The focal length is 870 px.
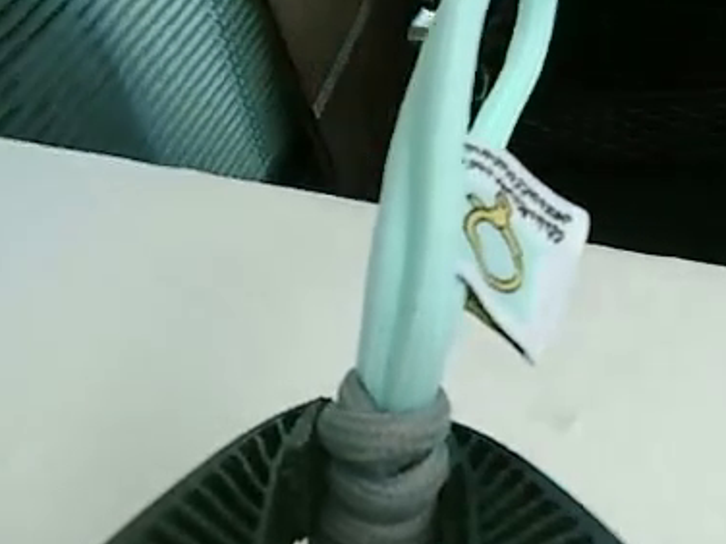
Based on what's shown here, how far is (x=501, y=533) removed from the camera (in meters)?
0.101

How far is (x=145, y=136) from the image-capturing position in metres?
1.203

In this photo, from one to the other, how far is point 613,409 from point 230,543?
31.5 centimetres

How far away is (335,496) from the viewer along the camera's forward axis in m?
0.124

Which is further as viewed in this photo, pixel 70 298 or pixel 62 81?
pixel 62 81

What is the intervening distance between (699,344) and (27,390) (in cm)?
31.9

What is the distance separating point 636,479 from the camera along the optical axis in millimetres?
365

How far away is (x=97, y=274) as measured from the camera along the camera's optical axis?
0.463 meters

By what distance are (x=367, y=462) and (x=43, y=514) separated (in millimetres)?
314

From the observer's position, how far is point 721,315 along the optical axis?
0.405 metres

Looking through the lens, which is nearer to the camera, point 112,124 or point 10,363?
point 10,363

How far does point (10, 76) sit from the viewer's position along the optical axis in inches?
38.09

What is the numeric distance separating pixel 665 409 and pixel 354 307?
0.155 m

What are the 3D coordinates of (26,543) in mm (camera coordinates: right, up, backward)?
(-144, -117, -382)

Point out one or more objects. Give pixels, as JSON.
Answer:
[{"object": "glossy paper tag", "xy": [522, 257]}]

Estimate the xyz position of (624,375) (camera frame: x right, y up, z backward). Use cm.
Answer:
(12.1, -4.8, -39.4)

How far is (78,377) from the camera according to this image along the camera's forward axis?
428 millimetres
